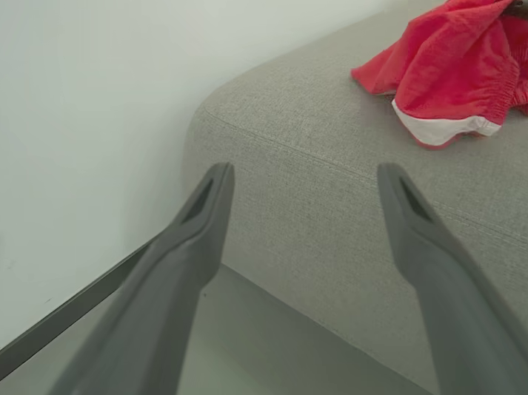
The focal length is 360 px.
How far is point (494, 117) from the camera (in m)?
0.33
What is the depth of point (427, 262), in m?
0.08
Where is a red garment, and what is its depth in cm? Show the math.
Position in the image: (476, 63)
Edges: (429, 12), (500, 125)
Span in pixels = √((500 - 429)² + (125 - 12)²) = 133 px
True span ≈ 12.6 cm
Depth = focal length · true span / span in pixels = 360 · 12.6 / 133 = 34.1 cm
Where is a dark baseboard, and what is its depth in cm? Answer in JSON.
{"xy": [5, 361], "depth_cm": 47.0}
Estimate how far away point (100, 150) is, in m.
0.50
